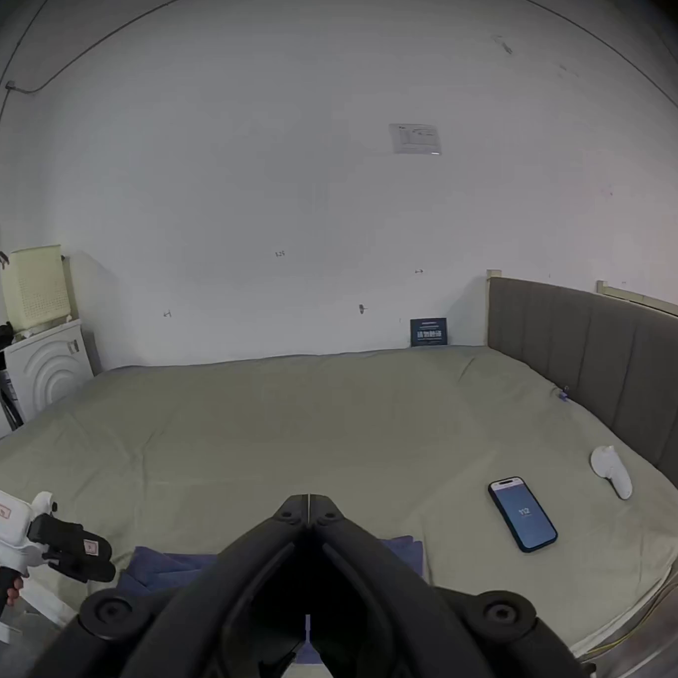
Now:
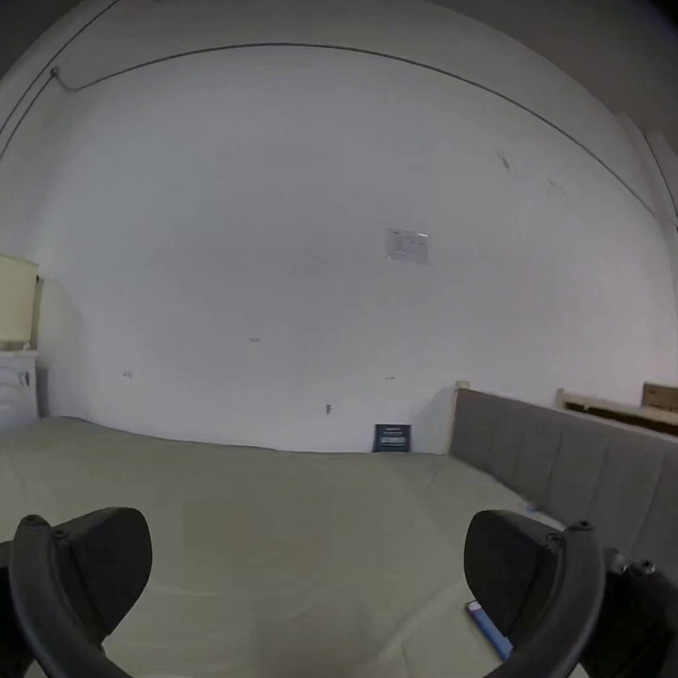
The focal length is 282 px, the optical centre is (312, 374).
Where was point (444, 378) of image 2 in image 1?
[475, 268]
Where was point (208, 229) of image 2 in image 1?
[212, 163]
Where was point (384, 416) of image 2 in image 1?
[419, 311]
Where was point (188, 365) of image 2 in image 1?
[220, 292]
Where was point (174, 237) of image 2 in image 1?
[180, 179]
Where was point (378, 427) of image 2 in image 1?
[413, 322]
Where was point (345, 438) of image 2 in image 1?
[382, 335]
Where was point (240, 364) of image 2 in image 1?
[269, 280]
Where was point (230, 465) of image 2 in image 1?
[271, 374]
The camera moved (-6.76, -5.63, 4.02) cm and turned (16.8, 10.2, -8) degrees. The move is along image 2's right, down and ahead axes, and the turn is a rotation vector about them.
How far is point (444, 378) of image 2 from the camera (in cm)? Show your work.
Same point in image 1: (475, 268)
Lens distortion: too large to triangulate
Depth ≈ 127.5 cm
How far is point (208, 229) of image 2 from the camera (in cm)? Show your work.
Same point in image 1: (212, 163)
Lens distortion: too large to triangulate
Depth ≈ 117.7 cm
